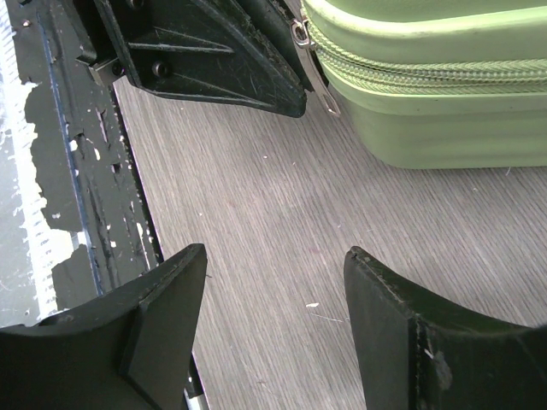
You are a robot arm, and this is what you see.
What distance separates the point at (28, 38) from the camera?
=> Approximately 41.4 cm.
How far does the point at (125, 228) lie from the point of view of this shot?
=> Roughly 31.1 cm from the viewpoint.
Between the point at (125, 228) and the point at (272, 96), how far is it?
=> Straight line: 20.9 cm.
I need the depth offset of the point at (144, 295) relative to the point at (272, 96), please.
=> Around -6.2 cm, I think.
